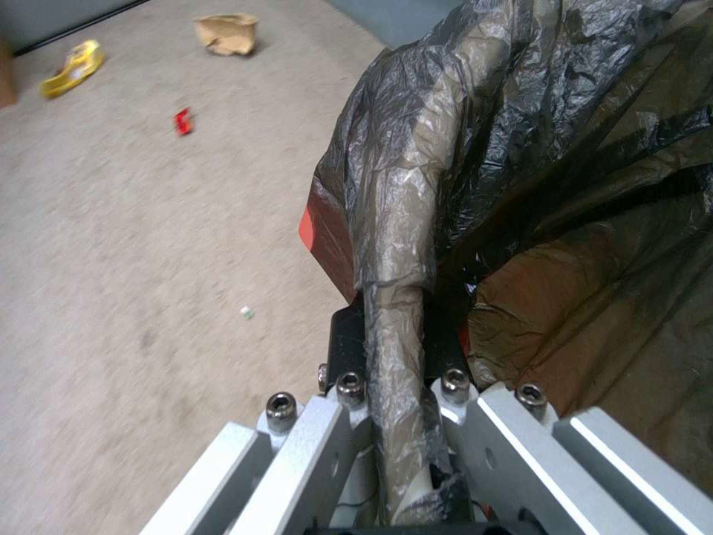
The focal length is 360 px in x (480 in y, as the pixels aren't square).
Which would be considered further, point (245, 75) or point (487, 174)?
point (245, 75)

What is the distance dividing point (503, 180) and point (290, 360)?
38.6 centimetres

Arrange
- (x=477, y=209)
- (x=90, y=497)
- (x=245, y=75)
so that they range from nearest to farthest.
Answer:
(x=477, y=209)
(x=90, y=497)
(x=245, y=75)

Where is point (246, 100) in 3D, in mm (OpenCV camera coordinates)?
(-252, -294, 835)

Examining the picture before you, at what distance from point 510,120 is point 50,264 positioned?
0.799 m

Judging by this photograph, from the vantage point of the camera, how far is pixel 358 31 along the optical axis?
959 mm

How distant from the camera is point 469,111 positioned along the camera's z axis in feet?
0.431

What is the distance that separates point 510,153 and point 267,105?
0.766m

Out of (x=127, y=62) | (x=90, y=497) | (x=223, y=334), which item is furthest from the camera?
(x=127, y=62)

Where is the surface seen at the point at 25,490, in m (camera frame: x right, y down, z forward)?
(-0.386, 0.191, 0.423)

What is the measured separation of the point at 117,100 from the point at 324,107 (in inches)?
23.53

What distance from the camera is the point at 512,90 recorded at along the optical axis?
0.455 feet

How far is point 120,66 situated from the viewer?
41.86 inches

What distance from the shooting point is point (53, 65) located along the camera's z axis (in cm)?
112.4

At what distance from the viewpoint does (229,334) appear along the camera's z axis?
0.515m

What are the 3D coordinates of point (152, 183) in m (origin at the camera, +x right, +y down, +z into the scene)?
(-0.408, -0.133, 0.728)

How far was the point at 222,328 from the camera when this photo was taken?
521 millimetres

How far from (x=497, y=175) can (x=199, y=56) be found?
1.078 metres

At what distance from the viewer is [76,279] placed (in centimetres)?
61.4

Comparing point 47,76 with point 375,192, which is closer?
point 375,192

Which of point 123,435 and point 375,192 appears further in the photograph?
point 123,435

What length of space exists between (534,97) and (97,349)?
0.595m

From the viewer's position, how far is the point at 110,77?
1033 millimetres
